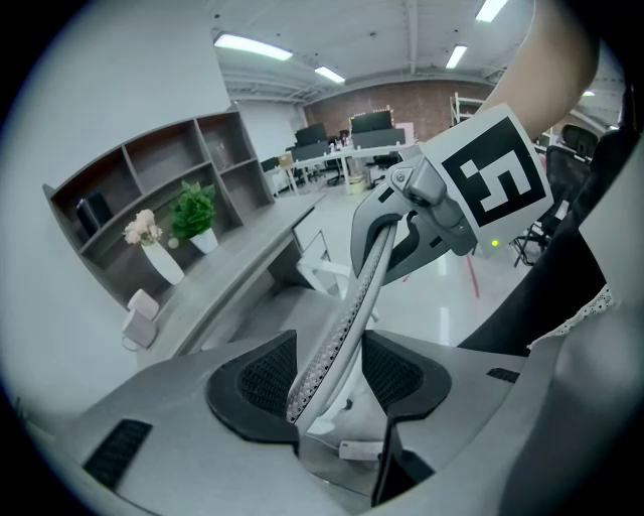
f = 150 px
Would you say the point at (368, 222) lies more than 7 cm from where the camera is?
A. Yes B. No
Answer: A
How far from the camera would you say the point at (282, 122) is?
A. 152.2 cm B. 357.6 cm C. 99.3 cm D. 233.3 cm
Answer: B
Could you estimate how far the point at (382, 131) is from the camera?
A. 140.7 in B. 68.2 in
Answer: B
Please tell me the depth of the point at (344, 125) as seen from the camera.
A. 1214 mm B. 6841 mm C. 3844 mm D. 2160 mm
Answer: C
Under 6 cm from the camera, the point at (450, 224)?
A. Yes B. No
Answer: B
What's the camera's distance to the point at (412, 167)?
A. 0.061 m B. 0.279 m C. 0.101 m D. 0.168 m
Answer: C
